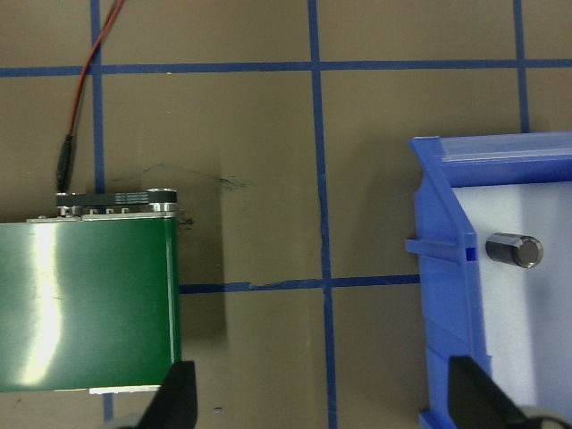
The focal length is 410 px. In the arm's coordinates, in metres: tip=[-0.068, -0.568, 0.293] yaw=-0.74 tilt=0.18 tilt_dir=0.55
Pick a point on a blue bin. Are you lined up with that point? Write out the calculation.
Blue bin: at (438, 268)
Going straight down, the gripper lands at: (287, 289)
Offset right in the picture ≈ 0.143 m
Offset up in the picture ≈ 0.023 m
Picture right, in the arm's axes = (cos(yaw), sin(yaw)) = (cos(-0.74), sin(-0.74)) = (0.738, -0.674)
Picture up, in the arm's axes = (-sin(yaw), cos(yaw)) = (0.674, 0.738)
Move = offset right × picture right + offset up × picture up = 0.143 × (0.738, -0.674) + 0.023 × (0.674, 0.738) = (0.121, -0.079) m
Target = tip + move = (-0.068, -0.568) + (0.121, -0.079) = (0.053, -0.647) m
Distance to move = √(0.121² + (-0.079)²) = 0.145 m
Lined up (within 0.02 m)? 0.145 ≥ 0.02, so no
